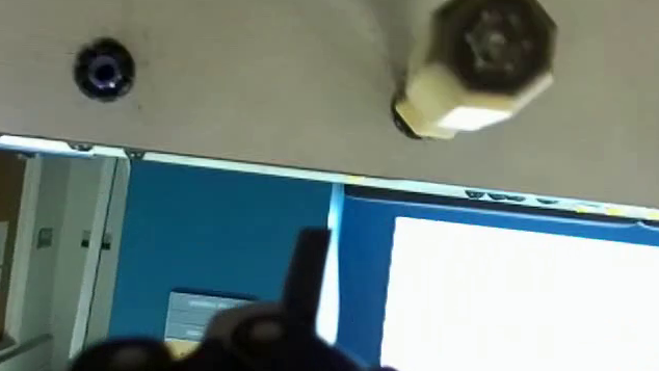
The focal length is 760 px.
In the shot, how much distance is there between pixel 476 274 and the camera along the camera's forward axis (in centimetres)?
327.1

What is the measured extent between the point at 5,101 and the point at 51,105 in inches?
0.81

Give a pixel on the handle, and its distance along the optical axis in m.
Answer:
(493, 44), 0.193 m

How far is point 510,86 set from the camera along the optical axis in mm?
194

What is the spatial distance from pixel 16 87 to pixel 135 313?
5.266 ft

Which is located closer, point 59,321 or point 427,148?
point 427,148

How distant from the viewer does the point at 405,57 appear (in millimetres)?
364

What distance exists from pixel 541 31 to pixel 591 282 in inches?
129.62

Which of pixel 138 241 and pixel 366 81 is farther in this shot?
pixel 138 241

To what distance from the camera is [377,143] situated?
0.365 m

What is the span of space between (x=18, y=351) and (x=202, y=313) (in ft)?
10.350

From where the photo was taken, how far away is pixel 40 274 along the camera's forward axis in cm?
465.8

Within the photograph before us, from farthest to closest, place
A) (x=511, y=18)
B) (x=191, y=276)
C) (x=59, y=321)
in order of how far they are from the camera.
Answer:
1. (x=59, y=321)
2. (x=191, y=276)
3. (x=511, y=18)

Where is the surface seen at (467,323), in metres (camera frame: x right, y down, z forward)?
(0.596, 0.597, 3.267)

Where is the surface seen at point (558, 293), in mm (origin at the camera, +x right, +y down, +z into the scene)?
(1002, 473, 3273)

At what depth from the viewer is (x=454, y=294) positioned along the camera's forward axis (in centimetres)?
326.7

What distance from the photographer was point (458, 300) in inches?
128.66

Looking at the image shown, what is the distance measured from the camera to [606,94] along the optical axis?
0.364m
